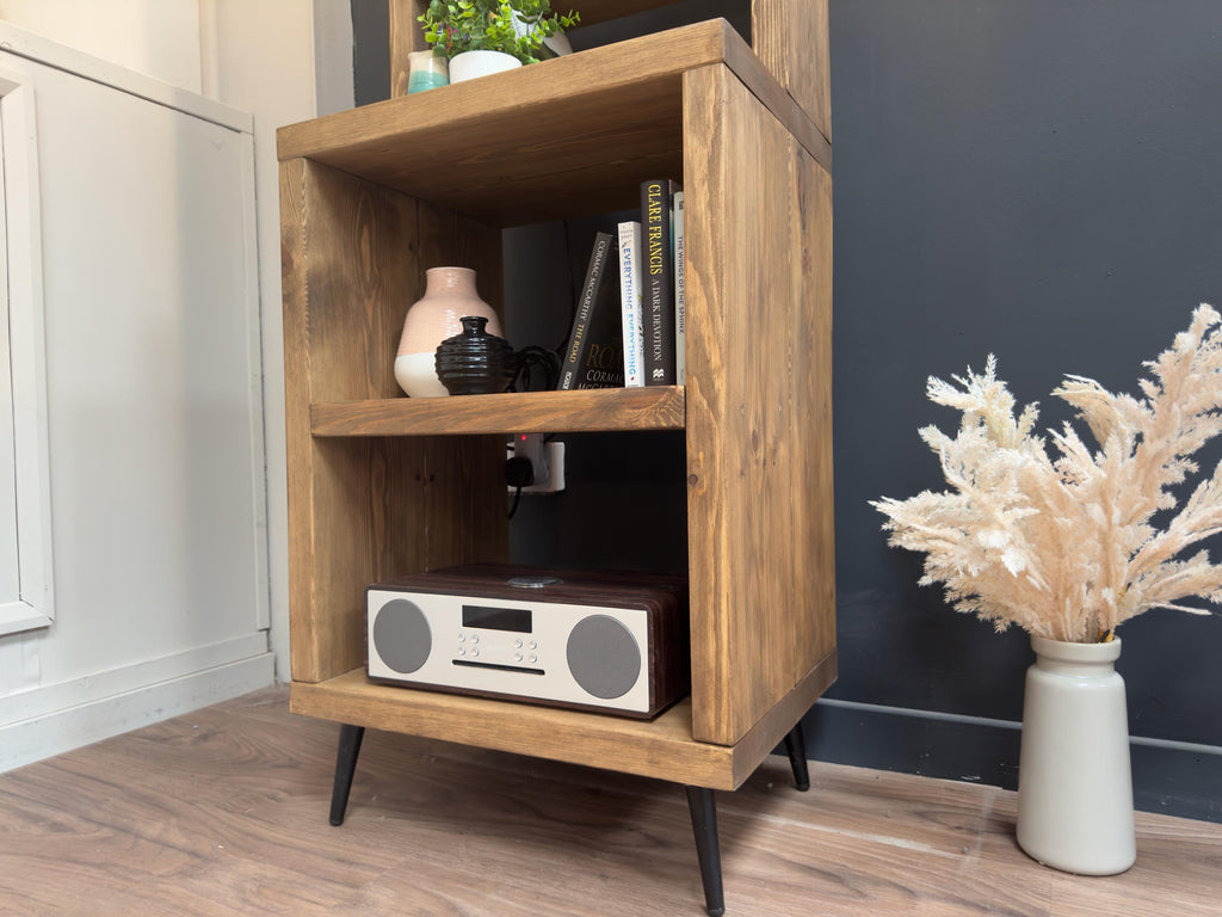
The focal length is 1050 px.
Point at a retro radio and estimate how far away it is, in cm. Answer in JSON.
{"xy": [535, 635], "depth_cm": 117.8}
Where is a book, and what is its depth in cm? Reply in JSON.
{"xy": [658, 278], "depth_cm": 115.3}
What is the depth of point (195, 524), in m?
1.771
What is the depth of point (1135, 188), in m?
1.279
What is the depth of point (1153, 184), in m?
1.271
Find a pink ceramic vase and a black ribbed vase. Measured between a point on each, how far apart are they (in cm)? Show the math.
Pink ceramic vase: at (438, 327), depth ~ 135.9 cm
Black ribbed vase: at (475, 361), depth ~ 127.5 cm
Gap in the image plane ~ 7.8 cm
Depth gap = 135.9 - 127.5 = 8.4 cm
Total distance = sqrt(gap in the image plane**2 + depth gap**2) = sqrt(7.8**2 + 8.4**2) = 11.5 cm
